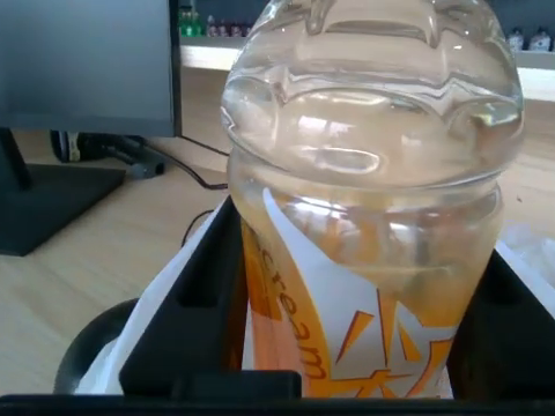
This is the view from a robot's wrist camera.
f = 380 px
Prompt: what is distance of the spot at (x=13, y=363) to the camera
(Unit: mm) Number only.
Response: 268

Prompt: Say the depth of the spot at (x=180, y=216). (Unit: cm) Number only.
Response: 43.4

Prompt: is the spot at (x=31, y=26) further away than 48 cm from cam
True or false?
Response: False.

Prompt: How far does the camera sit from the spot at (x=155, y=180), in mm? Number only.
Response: 518

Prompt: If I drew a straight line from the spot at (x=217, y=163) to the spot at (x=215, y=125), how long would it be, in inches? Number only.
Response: 2.2

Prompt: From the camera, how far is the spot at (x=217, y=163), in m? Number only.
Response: 0.510

